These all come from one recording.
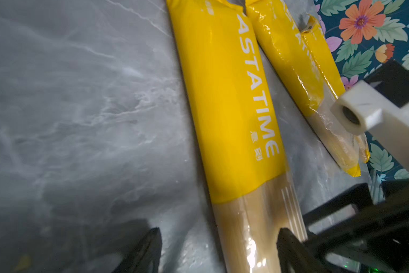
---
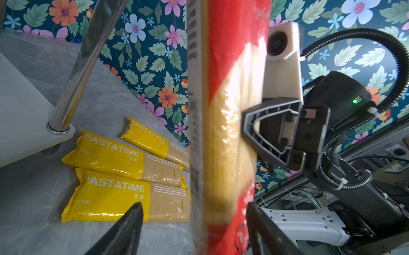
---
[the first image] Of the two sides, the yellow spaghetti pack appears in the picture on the right.
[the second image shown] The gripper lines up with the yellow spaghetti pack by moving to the left.
